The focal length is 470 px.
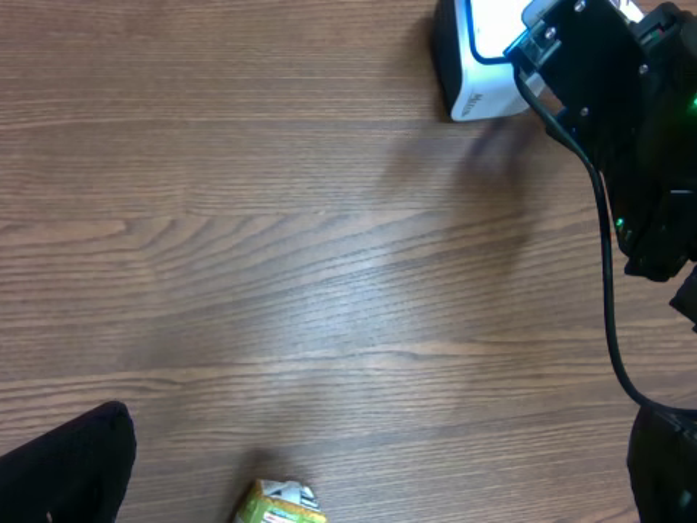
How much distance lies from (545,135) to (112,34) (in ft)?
1.370

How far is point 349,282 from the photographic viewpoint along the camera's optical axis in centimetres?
41.2

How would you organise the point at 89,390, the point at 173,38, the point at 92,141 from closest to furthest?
the point at 89,390 < the point at 92,141 < the point at 173,38

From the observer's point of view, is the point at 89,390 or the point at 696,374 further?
the point at 696,374

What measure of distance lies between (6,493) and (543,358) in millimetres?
428

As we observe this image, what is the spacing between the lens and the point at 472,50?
15.61 inches

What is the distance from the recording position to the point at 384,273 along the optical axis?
418mm

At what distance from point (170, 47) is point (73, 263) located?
208 millimetres

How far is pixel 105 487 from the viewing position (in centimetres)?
8.9

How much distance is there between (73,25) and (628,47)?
0.438 m

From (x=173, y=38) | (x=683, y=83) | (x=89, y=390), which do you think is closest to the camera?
(x=683, y=83)

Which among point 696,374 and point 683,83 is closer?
point 683,83

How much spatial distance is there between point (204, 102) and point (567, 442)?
1.462ft

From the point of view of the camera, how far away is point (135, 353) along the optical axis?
378 millimetres

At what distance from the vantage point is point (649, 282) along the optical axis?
45.6cm

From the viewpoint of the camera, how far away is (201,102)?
16.72 inches

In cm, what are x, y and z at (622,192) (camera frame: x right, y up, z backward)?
(15.3, 3.9, -25.4)

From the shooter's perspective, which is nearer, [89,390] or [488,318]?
[89,390]

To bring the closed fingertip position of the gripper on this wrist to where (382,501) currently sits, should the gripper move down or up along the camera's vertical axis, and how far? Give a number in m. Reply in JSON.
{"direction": "down", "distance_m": 0.162}

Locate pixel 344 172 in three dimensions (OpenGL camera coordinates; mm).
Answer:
(-3, 81, -431)

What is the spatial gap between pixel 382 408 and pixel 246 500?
0.125 metres

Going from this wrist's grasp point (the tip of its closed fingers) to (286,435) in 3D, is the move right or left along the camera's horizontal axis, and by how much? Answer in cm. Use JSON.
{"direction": "left", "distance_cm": 5.4}

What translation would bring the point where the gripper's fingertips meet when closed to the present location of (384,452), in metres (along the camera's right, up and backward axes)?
(0.025, -0.125, -0.294)

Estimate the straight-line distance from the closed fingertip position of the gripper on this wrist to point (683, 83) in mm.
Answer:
197

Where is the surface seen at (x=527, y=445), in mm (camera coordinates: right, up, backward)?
(159, -163, -408)

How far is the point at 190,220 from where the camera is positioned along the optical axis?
15.89 inches

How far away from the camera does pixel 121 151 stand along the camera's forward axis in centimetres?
40.6
